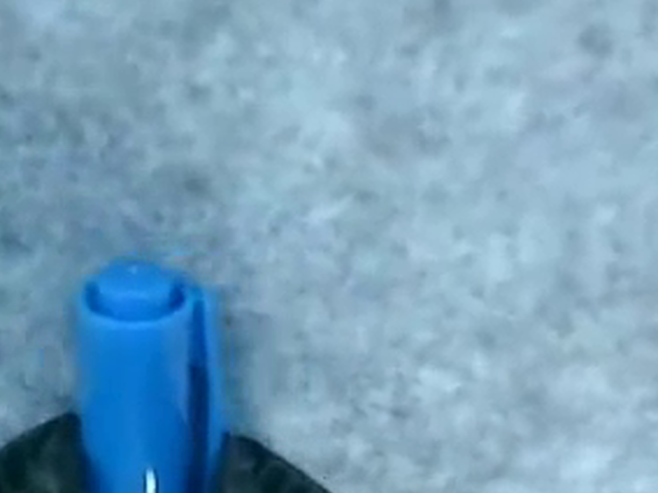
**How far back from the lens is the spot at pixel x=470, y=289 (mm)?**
About 119 millimeters

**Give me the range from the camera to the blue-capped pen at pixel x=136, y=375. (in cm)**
About 11.5 centimeters

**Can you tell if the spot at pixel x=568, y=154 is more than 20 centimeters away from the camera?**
No

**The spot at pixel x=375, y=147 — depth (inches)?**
About 4.4 inches

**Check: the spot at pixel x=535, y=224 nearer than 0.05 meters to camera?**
No

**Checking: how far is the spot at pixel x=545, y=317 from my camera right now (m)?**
About 0.121 meters

